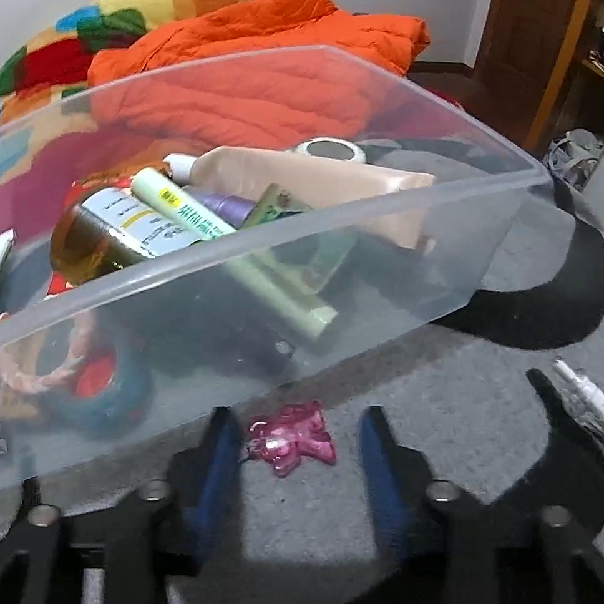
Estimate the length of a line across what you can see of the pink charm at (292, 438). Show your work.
Real span ≈ 2.6 cm
Opposite edges: (248, 450), (326, 430)
Span in the image = √((326 − 248)² + (450 − 430)²) = 81 px
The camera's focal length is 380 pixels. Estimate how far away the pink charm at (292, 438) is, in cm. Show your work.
Depth = focal length × real span / span in the image = 380 × 2.6 / 81 = 12.2 cm
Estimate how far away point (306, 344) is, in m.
0.118
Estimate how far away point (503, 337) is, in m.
0.151
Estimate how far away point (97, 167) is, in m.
0.178
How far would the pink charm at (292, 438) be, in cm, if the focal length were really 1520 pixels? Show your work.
Depth = focal length × real span / span in the image = 1520 × 2.6 / 81 = 48.8 cm
